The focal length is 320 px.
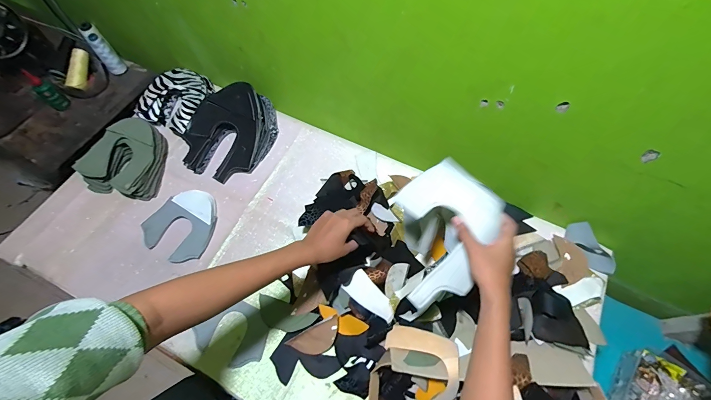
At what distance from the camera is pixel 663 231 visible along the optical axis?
606 millimetres

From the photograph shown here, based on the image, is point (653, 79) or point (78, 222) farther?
point (78, 222)

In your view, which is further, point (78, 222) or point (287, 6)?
point (78, 222)

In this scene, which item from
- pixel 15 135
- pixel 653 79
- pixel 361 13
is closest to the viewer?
pixel 653 79

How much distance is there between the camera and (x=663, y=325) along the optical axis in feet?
2.526

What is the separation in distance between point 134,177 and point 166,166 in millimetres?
81

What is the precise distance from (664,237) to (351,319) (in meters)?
0.629

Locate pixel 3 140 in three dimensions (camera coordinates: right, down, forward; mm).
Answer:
(-930, -157, 845)

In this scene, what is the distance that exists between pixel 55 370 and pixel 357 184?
60.0 cm

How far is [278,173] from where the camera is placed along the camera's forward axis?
2.623 feet

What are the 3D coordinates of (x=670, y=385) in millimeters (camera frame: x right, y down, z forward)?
(637, 375, 646)

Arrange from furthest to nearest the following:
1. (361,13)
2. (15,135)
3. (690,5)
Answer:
(15,135) > (361,13) > (690,5)

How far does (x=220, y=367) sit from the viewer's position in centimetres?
60.6

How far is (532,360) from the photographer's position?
0.526 m

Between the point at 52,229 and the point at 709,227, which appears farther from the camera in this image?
the point at 52,229

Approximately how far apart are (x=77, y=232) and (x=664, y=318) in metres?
1.410

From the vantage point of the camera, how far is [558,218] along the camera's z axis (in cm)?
72.0

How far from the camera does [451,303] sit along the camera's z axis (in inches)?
24.74

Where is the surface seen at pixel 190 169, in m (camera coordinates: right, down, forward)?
(-0.412, -0.076, 0.799)

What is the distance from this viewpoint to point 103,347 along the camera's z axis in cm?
27.4

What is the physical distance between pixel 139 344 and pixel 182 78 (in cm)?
75.8

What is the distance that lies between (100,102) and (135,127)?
0.295 metres

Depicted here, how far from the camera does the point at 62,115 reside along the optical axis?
0.908m
